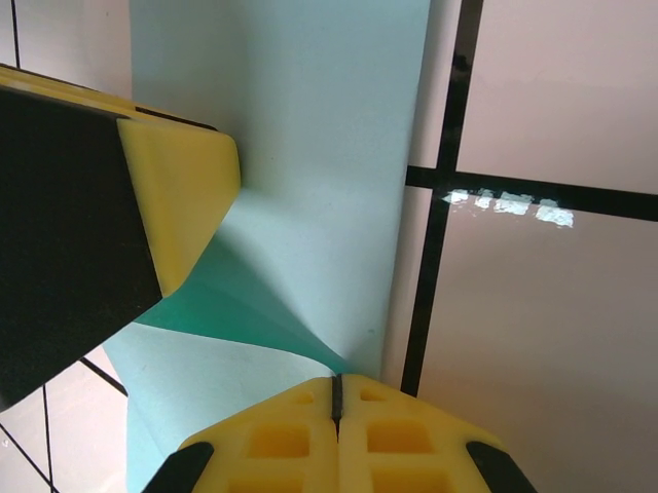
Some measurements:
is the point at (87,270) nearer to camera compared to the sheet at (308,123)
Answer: Yes.
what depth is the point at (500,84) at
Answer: Approximately 7.0 centimetres.
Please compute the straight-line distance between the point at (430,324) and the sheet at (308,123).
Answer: Approximately 5.2 centimetres.
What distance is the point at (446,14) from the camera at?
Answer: Approximately 7.3 centimetres.
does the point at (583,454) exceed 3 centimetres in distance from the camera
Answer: Yes.
